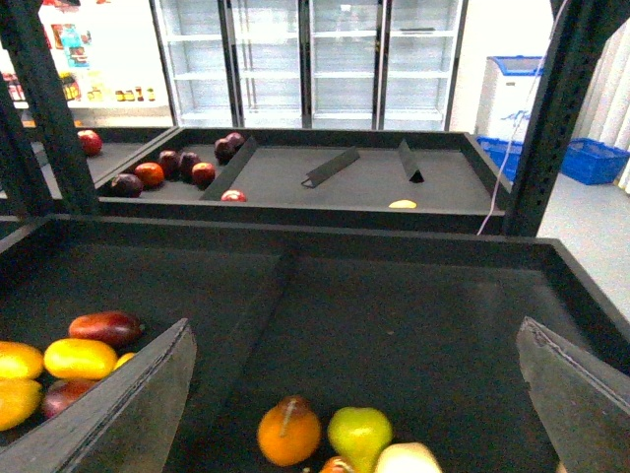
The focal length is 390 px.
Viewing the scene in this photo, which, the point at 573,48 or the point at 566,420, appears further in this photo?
the point at 573,48

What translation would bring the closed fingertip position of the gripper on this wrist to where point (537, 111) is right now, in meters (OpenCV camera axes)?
(0.428, -0.276, 0.661)

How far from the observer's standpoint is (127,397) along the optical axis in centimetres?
7.2

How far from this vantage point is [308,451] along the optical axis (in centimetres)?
47.7

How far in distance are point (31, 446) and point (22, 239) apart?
3.292 feet

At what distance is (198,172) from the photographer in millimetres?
1272

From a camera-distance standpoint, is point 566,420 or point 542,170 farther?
point 542,170

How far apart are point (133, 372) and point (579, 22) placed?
2.746 feet

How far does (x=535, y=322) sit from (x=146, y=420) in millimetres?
91

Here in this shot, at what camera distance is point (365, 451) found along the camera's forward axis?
18.11 inches

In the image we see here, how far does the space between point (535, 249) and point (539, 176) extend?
0.508 ft

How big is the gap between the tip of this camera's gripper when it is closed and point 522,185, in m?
0.879

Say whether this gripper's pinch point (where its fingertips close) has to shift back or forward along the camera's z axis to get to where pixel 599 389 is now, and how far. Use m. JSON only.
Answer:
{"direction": "back", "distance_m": 0.027}

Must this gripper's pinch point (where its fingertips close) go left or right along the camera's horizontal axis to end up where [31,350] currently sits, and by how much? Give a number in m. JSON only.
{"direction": "left", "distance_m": 0.459}

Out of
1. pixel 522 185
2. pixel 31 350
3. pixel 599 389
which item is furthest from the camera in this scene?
pixel 522 185

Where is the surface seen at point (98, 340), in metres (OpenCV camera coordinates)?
(-0.354, 0.162, 0.637)

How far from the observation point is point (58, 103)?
0.885 m

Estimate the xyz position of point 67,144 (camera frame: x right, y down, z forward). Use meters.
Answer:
(-0.588, -0.230, 0.921)

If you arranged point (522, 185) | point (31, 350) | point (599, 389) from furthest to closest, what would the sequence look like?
1. point (522, 185)
2. point (31, 350)
3. point (599, 389)

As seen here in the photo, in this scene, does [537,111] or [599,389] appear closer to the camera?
[599,389]

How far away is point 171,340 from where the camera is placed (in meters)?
0.089

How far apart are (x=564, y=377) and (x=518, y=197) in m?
0.886

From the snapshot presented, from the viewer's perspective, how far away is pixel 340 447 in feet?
1.561

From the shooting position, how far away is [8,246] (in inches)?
32.67

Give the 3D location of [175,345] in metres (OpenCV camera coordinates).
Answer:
(-0.032, 0.024, 0.089)

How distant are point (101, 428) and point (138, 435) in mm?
11

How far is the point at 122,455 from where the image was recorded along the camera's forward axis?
0.232 ft
